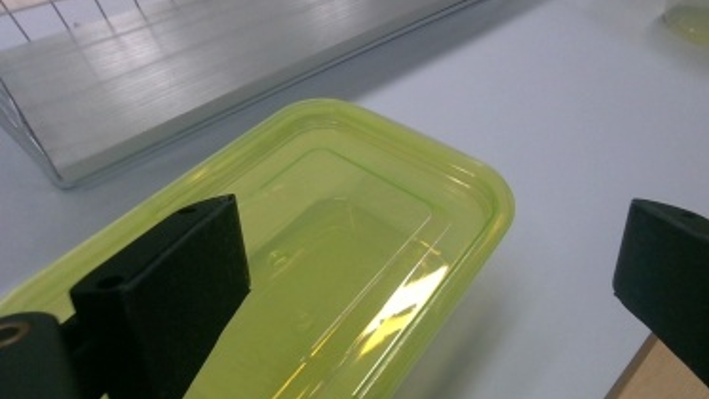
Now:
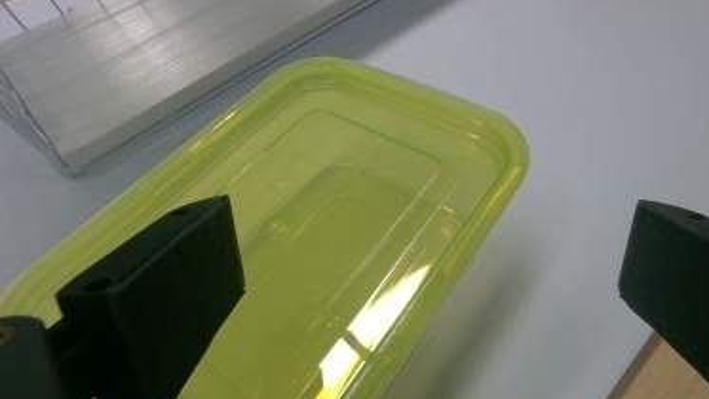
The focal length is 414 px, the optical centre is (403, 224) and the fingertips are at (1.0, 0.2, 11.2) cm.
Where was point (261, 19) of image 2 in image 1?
[266, 54]
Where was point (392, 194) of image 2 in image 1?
[384, 232]
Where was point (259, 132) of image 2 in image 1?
[257, 160]
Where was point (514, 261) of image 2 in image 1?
[492, 306]
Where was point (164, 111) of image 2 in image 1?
[164, 132]
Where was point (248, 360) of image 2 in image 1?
[234, 385]
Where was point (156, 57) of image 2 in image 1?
[160, 80]
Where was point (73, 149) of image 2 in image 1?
[69, 162]
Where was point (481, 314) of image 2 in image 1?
[457, 357]
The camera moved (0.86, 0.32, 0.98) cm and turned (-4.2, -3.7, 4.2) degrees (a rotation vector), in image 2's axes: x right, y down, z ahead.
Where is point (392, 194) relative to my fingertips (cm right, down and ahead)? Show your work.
In image 1: (384, 232)
Lens distortion: small
With the camera's turn undone = (384, 232) rotated by (4.2, 3.7, -4.2) degrees = (410, 202)
Parallax in x = 410 - 392 = 18 px
Pixels from centre = 410 - 403 = 7 px
Depth = (focal length * move right - pixels from centre * move ahead) / parallax = (414 * 0.86 - 7 * 0.98) / 18 = (356.04 - 6.86) / 18 = 349.18 / 18 = 19.4 cm
Right of the camera = (x - centre x) * depth / focal length = (392 - 403) * 19.4 / 414 = -0.5 cm
Down from the camera = (y - centre y) * depth / focal length = (194 - 224) * 19.4 / 414 = -1.4 cm
From the fingertips = (right, down, depth) - fingertips = (-0.5, -1.4, 19.4) - (1.0, 0.2, 11.2) = (-1.5, -1.6, 8.2) cm
Would closing now pinch that exact spot? no
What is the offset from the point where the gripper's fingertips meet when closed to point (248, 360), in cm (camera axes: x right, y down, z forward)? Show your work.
In image 1: (234, 385)
Lens distortion: small
With the camera's turn undone = (234, 385) rotated by (4.2, 3.7, -4.2) degrees = (279, 358)
Parallax in x = 279 - 248 = 31 px
Pixels from centre = 279 - 403 = -124 px
Depth = (focal length * move right - pixels from centre * move ahead) / parallax = (414 * 0.86 - (-124) * 0.98) / 31 = (356.04 - (-121.52)) / 31 = 477.56 / 31 = 15.4 cm
Right of the camera = (x - centre x) * depth / focal length = (248 - 403) * 15.4 / 414 = -5.8 cm
Down from the camera = (y - centre y) * depth / focal length = (360 - 224) * 15.4 / 414 = 5.1 cm
From the fingertips = (right, down, depth) - fingertips = (-5.8, 5.1, 15.4) - (1.0, 0.2, 11.2) = (-6.8, 4.9, 4.2) cm
Would closing now pinch that exact spot? no
